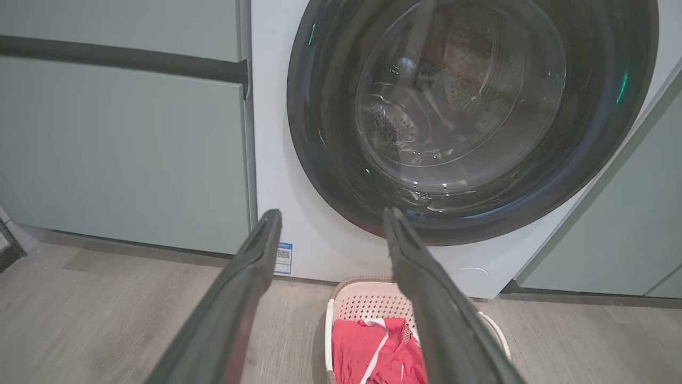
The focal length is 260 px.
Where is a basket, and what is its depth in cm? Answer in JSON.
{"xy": [368, 297], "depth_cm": 55.7}
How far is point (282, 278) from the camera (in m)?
0.682
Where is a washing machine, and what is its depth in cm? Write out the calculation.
Position in the image: (448, 110)
Endpoints: (255, 149), (617, 149)
Size in the image = 617 - 255 = 362 px
Actual size ~ 56.1 cm
Depth = focal length * actual size / size in the image = 260 * 56.1 / 362 = 40.3 cm
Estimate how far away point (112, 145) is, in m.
0.455
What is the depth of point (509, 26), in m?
0.343
